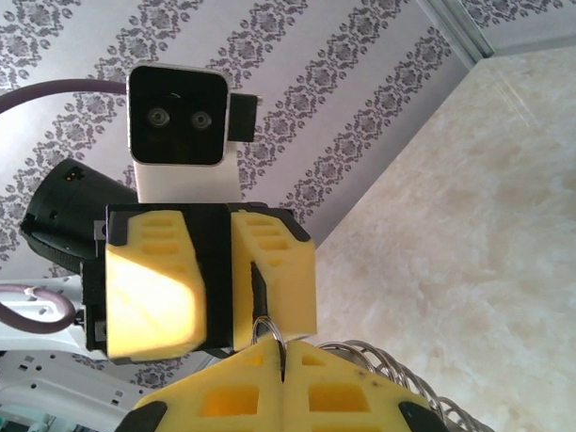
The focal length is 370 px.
the point at (264, 185) distance to camera = 29 in
camera range to the point at (416, 21) = 28 in
the point at (254, 408) z-depth = 3 in
the point at (534, 293) depth from viewpoint = 14 in
depth to the point at (264, 88) = 27 in
the point at (568, 186) depth value = 16 in
straight-line distance the point at (264, 88) to the point at (264, 185) = 7 in
